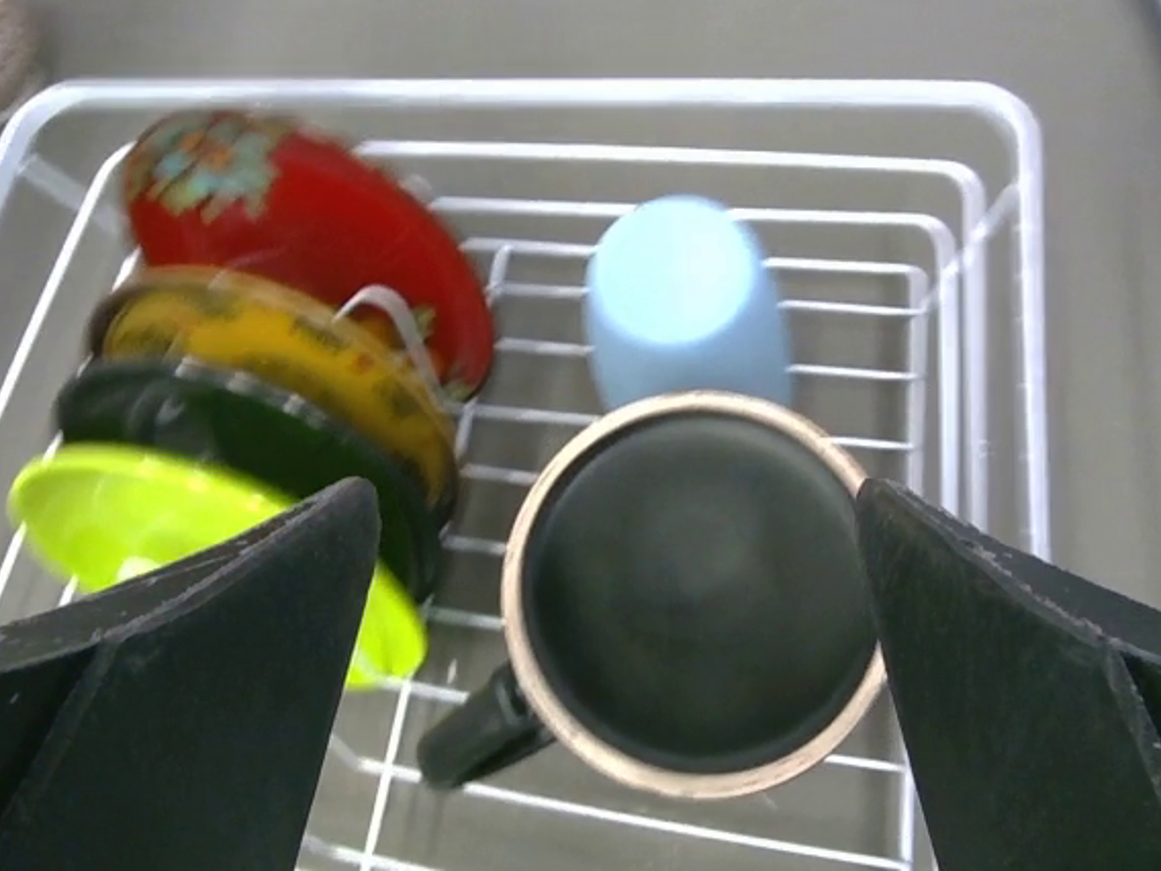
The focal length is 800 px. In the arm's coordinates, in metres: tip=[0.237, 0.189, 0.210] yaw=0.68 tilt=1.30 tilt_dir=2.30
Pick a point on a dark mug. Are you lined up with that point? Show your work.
Dark mug: at (691, 634)
Spot straight below the gripper: (666, 567)
Offset right in the picture ≈ 0.006 m
Offset up in the picture ≈ -0.016 m
Picture right, in the arm's axes = (cos(yaw), sin(yaw)) = (cos(0.68), sin(0.68)) = (0.778, 0.629)
Picture up, in the arm's axes = (-sin(yaw), cos(yaw)) = (-0.629, 0.778)
Move = offset right · picture right + offset up · picture up = 0.006 · (0.778, 0.629) + (-0.016) · (-0.629, 0.778) = (0.015, -0.009) m
New position = tip + move = (0.237, 0.189) + (0.015, -0.009) = (0.252, 0.180) m
Distance to move = √(0.015² + (-0.009)²) = 0.017 m
Lined up (within 0.02 m)? 0.017 < 0.02, so yes
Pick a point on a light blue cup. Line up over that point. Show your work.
Light blue cup: at (683, 299)
Spot straight below the gripper: (666, 567)
Offset right in the picture ≈ 0.007 m
Offset up in the picture ≈ 0.080 m
Picture right, in the arm's axes = (cos(yaw), sin(yaw)) = (cos(0.68), sin(0.68)) = (0.778, 0.629)
Picture up, in the arm's axes = (-sin(yaw), cos(yaw)) = (-0.629, 0.778)
Move = offset right · picture right + offset up · picture up = 0.007 · (0.778, 0.629) + 0.080 · (-0.629, 0.778) = (-0.045, 0.067) m
New position = tip + move = (0.237, 0.189) + (-0.045, 0.067) = (0.192, 0.256) m
Distance to move = √((-0.045)² + 0.067²) = 0.081 m
Lined up to begin with (within 0.02 m)? 0.081 ≥ 0.02, so no
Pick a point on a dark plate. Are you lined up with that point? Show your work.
Dark plate: at (189, 409)
Spot straight below the gripper: (666, 567)
Offset right in the picture ≈ -0.156 m
Offset up in the picture ≈ 0.057 m
Picture right, in the arm's axes = (cos(yaw), sin(yaw)) = (cos(0.68), sin(0.68)) = (0.778, 0.629)
Picture up, in the arm's axes = (-sin(yaw), cos(yaw)) = (-0.629, 0.778)
Move = offset right · picture right + offset up · picture up = -0.156 · (0.778, 0.629) + 0.057 · (-0.629, 0.778) = (-0.157, -0.054) m
New position = tip + move = (0.237, 0.189) + (-0.157, -0.054) = (0.080, 0.135) m
Distance to move = √((-0.157)² + (-0.054)²) = 0.166 m
Lined up (within 0.02 m)? 0.166 ≥ 0.02, so no
